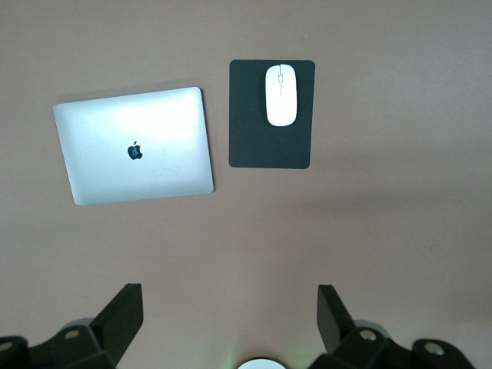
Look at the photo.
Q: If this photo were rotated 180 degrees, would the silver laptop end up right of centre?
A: Yes
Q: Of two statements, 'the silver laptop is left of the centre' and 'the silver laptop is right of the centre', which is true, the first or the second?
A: The first
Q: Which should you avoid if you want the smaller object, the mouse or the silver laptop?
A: The silver laptop
